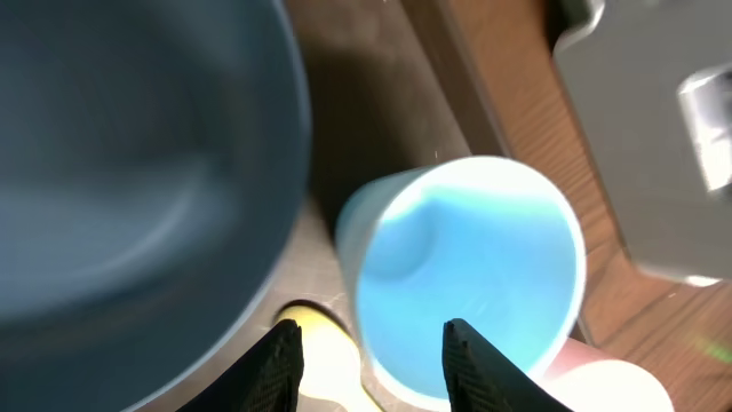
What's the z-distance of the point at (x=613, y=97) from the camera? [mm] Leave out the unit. 188
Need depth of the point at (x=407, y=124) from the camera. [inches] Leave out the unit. 7.3
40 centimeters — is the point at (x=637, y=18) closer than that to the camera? Yes
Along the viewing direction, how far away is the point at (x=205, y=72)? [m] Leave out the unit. 0.157
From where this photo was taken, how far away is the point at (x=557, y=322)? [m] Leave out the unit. 0.123
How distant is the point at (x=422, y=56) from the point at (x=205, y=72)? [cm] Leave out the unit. 10.1
